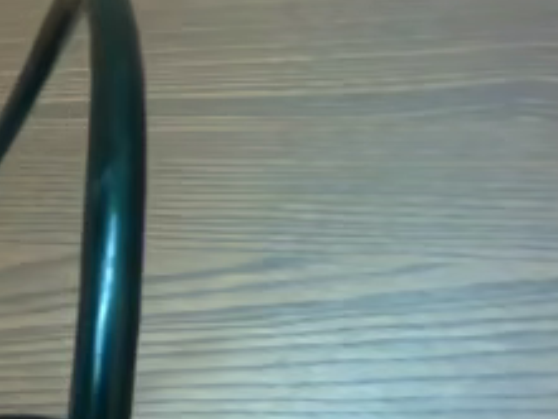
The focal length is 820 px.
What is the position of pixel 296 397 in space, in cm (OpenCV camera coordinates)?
(0.8, 9.4, 41.5)

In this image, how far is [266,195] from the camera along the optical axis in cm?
45.6

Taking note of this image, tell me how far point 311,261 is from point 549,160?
5.06 inches

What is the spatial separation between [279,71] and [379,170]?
3.22 inches

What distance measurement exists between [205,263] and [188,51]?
13.2 cm

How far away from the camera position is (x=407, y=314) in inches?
16.89

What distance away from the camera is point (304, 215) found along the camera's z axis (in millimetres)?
451

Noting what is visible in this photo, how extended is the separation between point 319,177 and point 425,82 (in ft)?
0.26

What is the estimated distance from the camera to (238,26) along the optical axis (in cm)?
49.6

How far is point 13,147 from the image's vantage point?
1.550 ft

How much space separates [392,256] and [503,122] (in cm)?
9.3

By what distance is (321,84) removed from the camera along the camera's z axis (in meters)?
0.48

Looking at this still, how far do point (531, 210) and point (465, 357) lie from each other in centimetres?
8.3

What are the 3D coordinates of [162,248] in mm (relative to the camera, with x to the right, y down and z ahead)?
(-64, 21, 447)

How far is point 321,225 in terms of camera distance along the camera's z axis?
0.45m

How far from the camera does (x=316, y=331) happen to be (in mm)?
427

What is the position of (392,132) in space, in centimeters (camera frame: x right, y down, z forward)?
(5.7, -4.0, 46.7)

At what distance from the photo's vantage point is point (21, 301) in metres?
0.44
